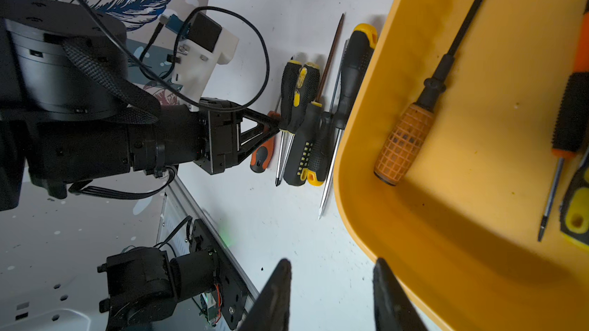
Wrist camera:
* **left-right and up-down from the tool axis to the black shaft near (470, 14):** right 10.7 centimeters, then up 8.3 centimeters
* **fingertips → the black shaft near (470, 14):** 19.2 centimeters
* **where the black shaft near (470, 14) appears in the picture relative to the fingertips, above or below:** above
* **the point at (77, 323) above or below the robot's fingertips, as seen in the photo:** below
